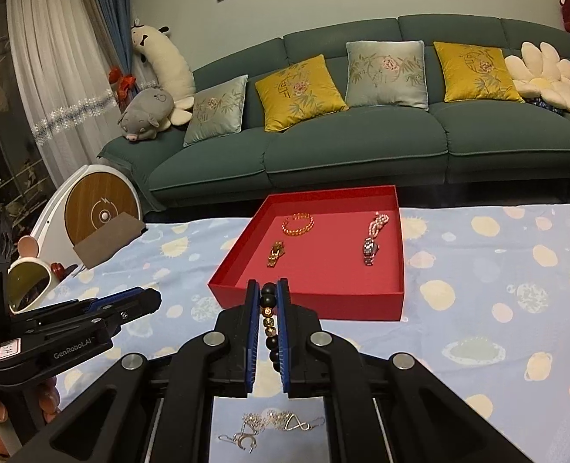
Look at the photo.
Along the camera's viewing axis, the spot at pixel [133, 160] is 1.249 meters out.
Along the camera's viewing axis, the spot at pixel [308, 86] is 1.177 meters out.
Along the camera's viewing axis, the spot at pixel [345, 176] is 0.931 meters out.
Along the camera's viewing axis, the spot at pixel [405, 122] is 0.863 meters out.
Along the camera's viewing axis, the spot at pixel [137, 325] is 0.355 meters out.
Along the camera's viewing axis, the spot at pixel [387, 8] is 1.068 meters out.
